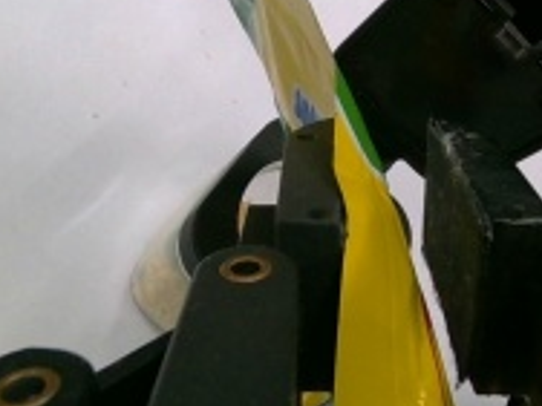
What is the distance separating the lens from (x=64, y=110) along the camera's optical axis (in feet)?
0.926

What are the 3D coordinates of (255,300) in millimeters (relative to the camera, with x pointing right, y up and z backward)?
(-2, -11, -70)

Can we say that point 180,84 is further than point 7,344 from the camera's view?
Yes

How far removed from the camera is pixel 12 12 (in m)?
0.285

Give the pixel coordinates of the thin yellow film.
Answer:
(367,295)

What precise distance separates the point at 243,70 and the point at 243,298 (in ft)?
0.893

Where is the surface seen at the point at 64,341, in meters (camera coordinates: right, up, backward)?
(-0.079, -0.053, -0.254)

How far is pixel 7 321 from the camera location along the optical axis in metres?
0.248

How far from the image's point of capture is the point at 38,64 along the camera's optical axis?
0.929 feet

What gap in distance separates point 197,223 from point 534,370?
0.464 ft

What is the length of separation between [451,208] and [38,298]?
0.665ft

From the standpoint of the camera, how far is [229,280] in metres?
0.074

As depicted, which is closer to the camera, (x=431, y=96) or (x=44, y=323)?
(x=431, y=96)

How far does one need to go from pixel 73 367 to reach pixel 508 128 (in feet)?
0.581

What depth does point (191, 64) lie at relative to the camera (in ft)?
1.044

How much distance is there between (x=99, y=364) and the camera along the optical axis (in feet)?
0.844

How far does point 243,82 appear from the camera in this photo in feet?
1.078
